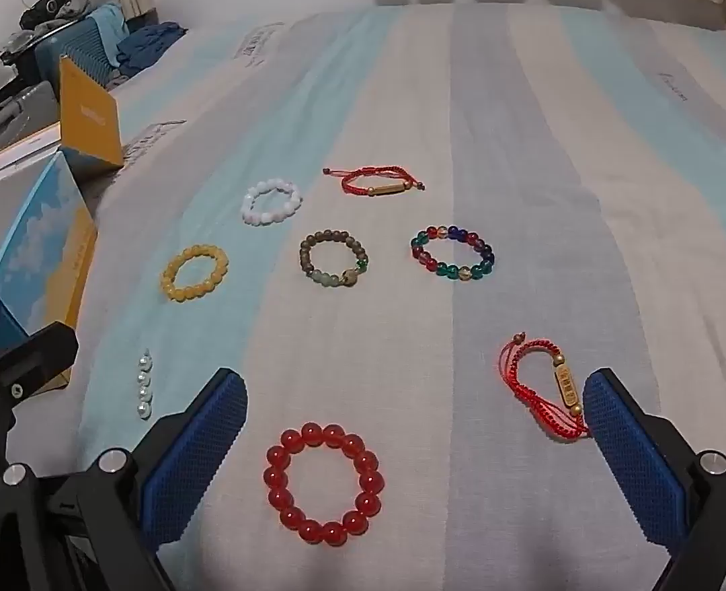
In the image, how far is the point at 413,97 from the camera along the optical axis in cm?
58.8

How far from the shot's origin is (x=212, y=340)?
309mm

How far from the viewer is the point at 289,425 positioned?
0.838 feet

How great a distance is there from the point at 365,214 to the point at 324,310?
118mm

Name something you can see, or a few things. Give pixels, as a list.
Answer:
- red bead bracelet [323, 484]

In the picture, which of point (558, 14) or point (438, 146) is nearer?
point (438, 146)

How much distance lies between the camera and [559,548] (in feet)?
0.59

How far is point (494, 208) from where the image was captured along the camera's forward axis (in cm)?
36.9

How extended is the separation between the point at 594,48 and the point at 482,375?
0.88 meters

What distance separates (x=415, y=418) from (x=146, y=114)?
829 mm

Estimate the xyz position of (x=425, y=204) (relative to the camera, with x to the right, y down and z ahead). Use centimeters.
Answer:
(5.9, -8.6, 38.4)

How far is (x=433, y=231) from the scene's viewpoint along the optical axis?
0.35 m

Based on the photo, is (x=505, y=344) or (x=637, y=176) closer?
(x=505, y=344)

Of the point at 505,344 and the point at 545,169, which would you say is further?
the point at 545,169

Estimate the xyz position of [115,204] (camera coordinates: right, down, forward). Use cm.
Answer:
(-33.3, -10.9, 46.9)

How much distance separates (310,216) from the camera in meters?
0.39

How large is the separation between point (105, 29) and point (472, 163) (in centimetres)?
130.7

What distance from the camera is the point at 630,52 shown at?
0.70 m
